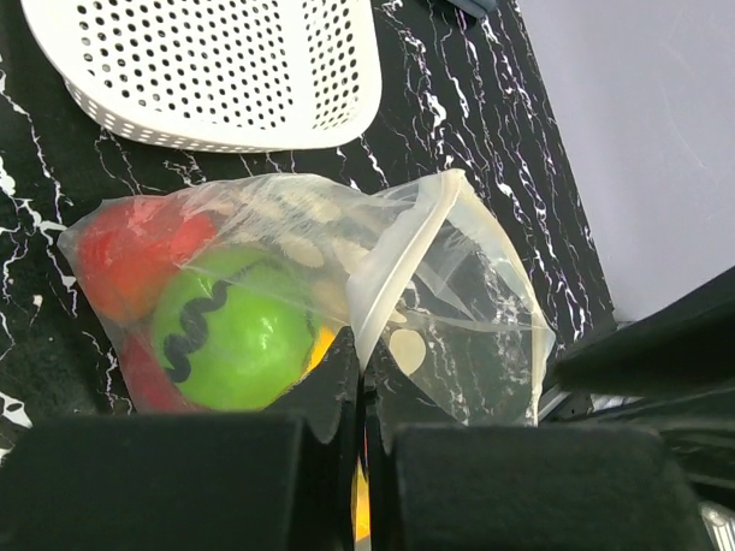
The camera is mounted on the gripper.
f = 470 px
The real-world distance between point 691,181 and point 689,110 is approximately 10 centimeters.
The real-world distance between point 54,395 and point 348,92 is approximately 32 centimeters.
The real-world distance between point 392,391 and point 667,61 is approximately 74 centimeters.
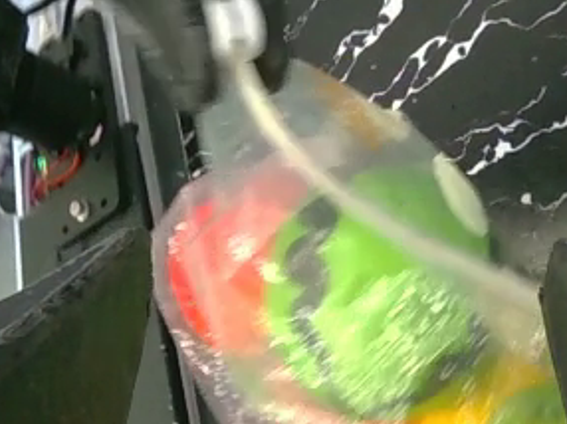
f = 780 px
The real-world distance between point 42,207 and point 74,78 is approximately 10 centimeters.
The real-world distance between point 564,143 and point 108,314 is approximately 30 centimeters.
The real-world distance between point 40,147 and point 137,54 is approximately 10 centimeters.
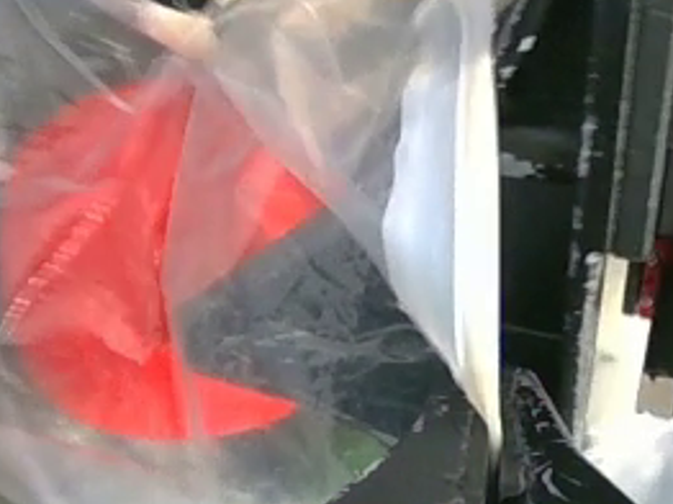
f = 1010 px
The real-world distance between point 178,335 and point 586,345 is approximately 9 centimeters.
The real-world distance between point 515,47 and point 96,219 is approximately 13 centimeters.
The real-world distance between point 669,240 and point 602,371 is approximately 2 centimeters.
